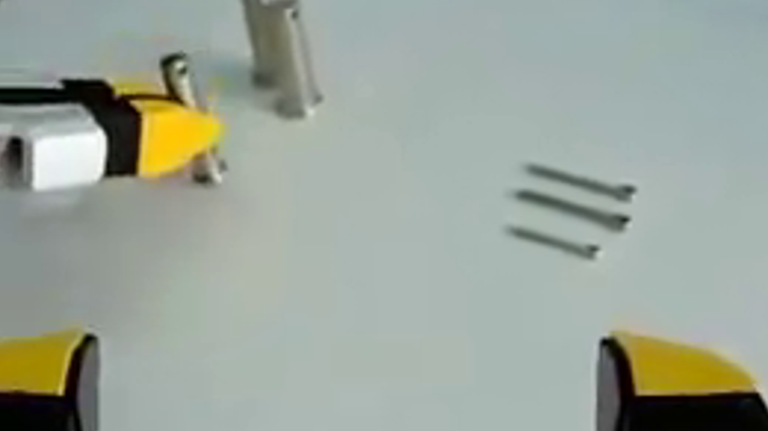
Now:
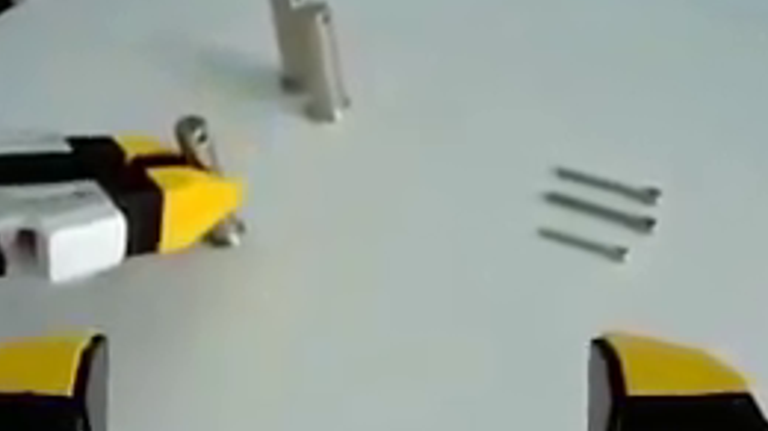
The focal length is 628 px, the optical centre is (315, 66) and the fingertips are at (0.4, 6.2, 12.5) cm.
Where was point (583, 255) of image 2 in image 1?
[556, 253]
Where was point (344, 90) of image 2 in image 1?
[315, 86]
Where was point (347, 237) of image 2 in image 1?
[316, 234]
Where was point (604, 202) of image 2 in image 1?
[577, 199]
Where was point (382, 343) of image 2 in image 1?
[351, 341]
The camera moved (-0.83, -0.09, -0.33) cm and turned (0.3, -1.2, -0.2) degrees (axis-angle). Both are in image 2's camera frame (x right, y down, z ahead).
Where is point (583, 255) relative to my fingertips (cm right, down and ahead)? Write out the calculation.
Same point in image 1: (556, 253)
Lens distortion: too large to triangulate
Depth: about 23.2 cm
Right of the camera: about 11.0 cm
Down from the camera: about 7.7 cm
From the fingertips = (right, down, depth) - fingertips = (11.0, 7.7, 23.2) - (0.4, 6.2, 12.5) = (10.6, 1.5, 10.7) cm
Between the fingers? no
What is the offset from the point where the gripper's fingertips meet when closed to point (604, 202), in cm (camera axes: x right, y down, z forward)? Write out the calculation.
Same point in image 1: (577, 199)
Lens distortion: too large to triangulate
Depth: about 25.7 cm
Right of the camera: about 13.0 cm
Down from the camera: about 6.1 cm
From the fingertips = (right, down, depth) - fingertips = (13.0, 6.1, 25.7) - (0.4, 6.2, 12.5) = (12.6, -0.1, 13.2) cm
Between the fingers? no
